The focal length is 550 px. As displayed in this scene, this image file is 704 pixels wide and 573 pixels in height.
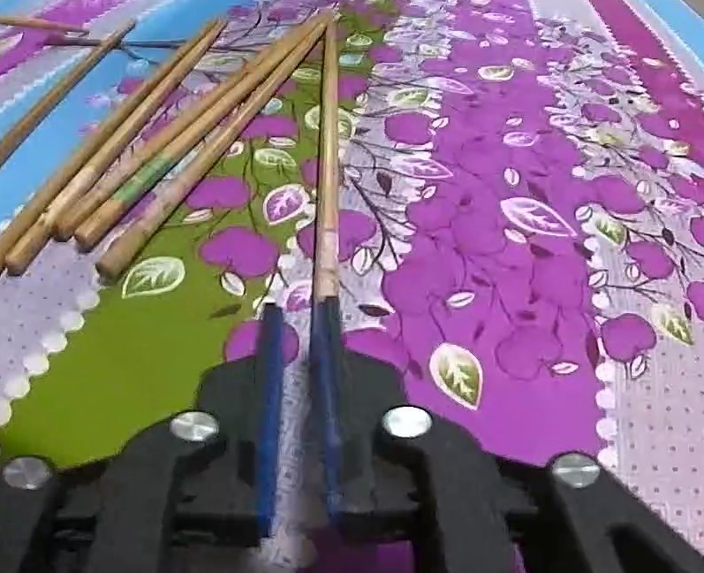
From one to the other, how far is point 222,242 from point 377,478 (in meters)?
0.109

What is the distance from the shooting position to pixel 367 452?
0.275 feet

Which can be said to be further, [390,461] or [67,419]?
[67,419]

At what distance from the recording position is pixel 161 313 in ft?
0.480

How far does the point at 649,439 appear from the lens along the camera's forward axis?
122 mm

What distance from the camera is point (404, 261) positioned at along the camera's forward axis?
0.166m

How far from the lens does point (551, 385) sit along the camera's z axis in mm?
135

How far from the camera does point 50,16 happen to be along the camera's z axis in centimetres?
34.1

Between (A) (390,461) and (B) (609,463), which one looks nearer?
(A) (390,461)

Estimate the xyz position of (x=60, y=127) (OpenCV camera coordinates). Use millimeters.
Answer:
(-135, -70, 217)

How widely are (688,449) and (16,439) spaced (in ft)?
0.555

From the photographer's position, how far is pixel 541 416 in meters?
0.129

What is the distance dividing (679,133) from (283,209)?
20.7cm

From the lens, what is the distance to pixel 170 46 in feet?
0.939

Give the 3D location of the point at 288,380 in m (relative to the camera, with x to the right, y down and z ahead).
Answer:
(-0.015, 0.024, 0.133)

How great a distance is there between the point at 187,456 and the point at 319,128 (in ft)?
0.563

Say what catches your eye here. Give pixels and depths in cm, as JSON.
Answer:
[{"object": "single long chopstick", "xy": [327, 155], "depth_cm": 19.8}, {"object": "flowered tablecloth", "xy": [652, 225], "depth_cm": 18.1}]

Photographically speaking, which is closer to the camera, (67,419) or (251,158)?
(67,419)
